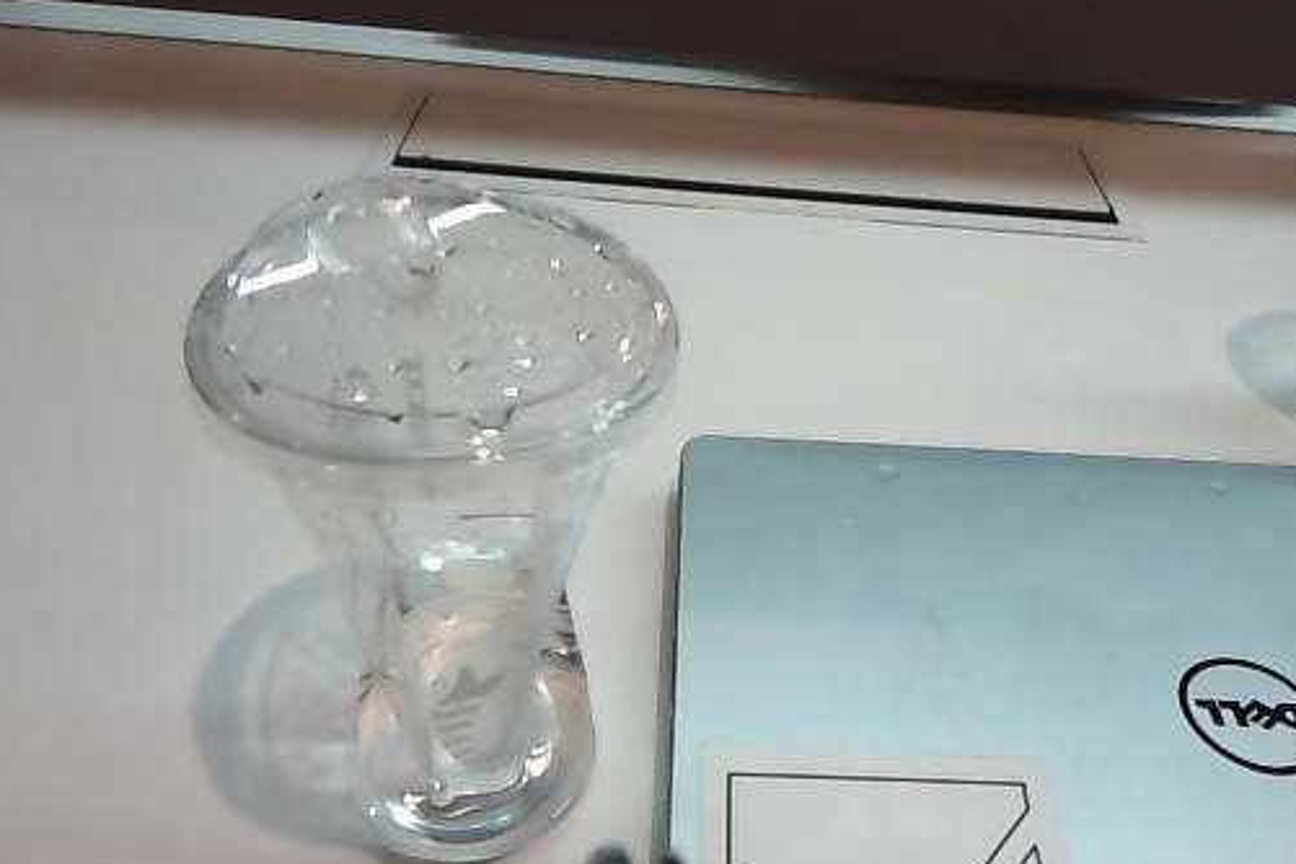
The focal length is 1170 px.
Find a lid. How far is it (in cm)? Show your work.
Pixel: (410, 314)
Endpoints: (193, 314), (674, 323)
Span in pixels = sqrt((674 - 193)^2 + (323 - 314)^2) = 481 px
Real span: about 9.1 cm
Distance from the camera = focal length * real span / span in pixels = 1170 * 9.1 / 481 = 22.1 cm
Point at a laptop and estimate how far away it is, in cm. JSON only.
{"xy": [1279, 681], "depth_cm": 34.2}
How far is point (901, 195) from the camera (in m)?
0.619
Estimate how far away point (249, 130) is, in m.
0.605
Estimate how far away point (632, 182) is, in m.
0.604
